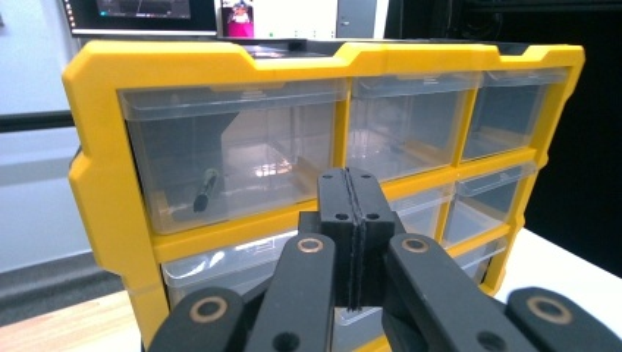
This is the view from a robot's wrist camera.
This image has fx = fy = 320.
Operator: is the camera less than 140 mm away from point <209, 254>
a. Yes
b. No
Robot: b
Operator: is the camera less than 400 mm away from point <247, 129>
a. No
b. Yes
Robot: b
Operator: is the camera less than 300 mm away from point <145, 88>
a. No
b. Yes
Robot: b
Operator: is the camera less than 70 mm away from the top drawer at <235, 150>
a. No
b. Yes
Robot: a
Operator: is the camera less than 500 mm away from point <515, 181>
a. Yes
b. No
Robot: a
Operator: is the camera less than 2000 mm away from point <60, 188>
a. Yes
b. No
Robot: a
